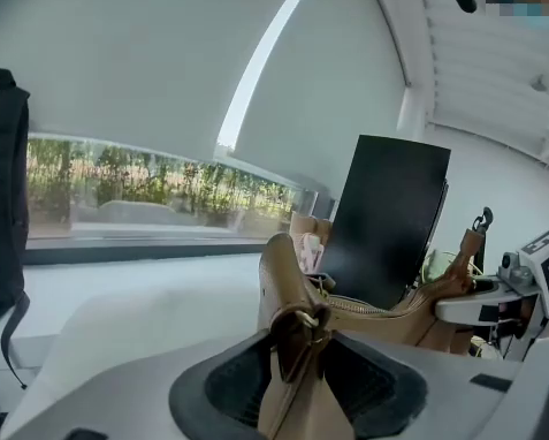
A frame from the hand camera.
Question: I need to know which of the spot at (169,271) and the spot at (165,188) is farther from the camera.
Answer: spot at (165,188)

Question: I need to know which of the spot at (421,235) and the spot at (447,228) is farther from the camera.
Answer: spot at (447,228)

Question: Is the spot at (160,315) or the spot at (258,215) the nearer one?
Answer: spot at (160,315)

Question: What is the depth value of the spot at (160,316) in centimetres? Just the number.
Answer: 29.2

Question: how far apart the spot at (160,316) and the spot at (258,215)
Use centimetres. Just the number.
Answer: 78.9

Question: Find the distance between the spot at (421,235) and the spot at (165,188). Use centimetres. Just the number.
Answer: 96.0

